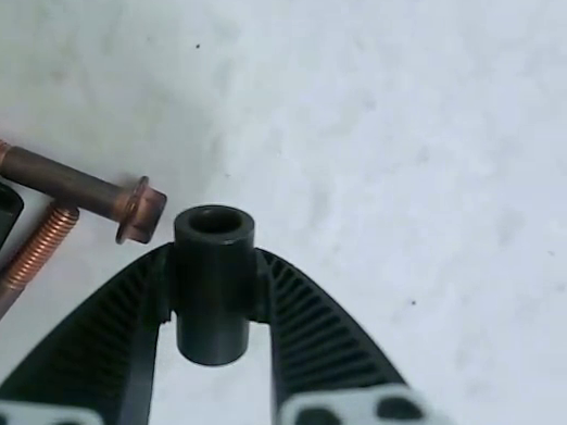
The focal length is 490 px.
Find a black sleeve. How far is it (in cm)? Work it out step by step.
Pixel: (214, 285)
Endpoints: (210, 366), (218, 206)
Span in the image = sqrt((218 - 210)^2 + (366 - 206)^2) = 160 px
Real span ≈ 4.0 cm
Distance from the camera = focal length * real span / span in the image = 490 * 4.0 / 160 = 12.2 cm
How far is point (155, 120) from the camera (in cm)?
14.0
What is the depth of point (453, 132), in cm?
14.6
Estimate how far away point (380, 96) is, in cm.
14.2
